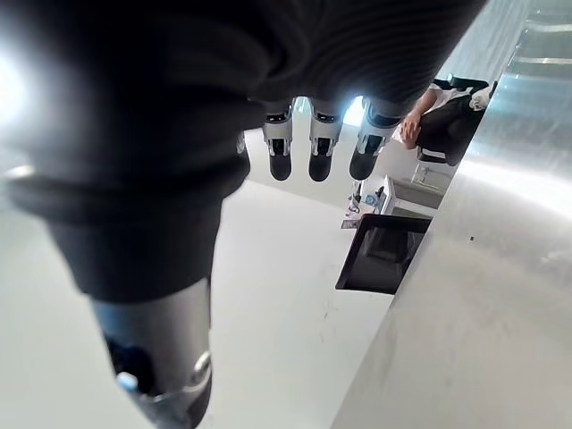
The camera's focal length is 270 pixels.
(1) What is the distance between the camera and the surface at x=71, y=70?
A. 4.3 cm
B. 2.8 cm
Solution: A
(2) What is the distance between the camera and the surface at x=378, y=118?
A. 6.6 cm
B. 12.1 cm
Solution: B
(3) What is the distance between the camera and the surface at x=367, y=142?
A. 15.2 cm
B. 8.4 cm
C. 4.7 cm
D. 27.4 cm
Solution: A
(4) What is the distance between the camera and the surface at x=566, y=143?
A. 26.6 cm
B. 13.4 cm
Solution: A
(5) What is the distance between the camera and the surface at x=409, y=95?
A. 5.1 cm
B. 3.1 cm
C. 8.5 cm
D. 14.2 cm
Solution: C
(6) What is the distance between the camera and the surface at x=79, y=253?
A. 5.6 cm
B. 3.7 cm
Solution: A
